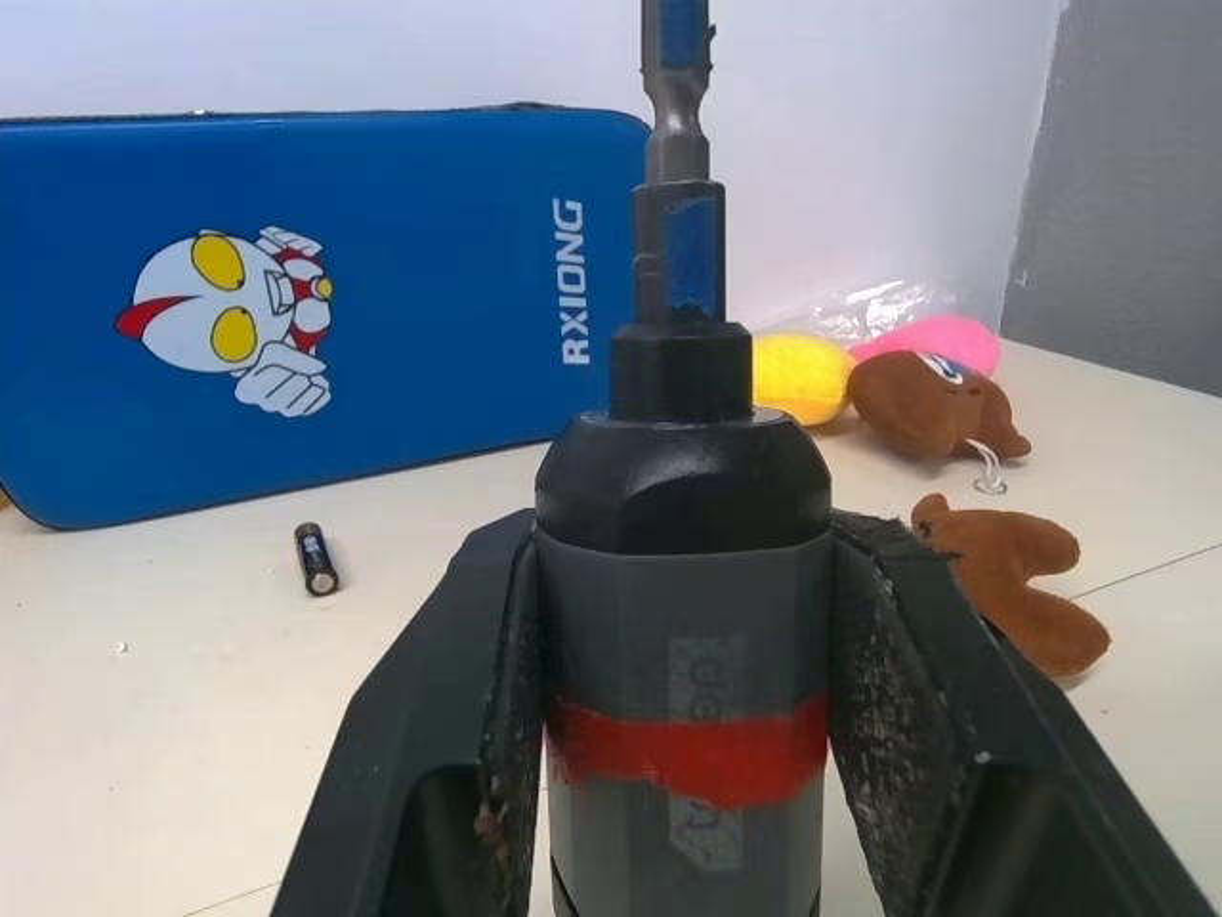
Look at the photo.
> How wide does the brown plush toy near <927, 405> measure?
8.9 centimeters
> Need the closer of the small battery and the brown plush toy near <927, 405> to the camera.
the small battery
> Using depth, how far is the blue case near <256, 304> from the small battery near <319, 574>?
14.9 centimeters
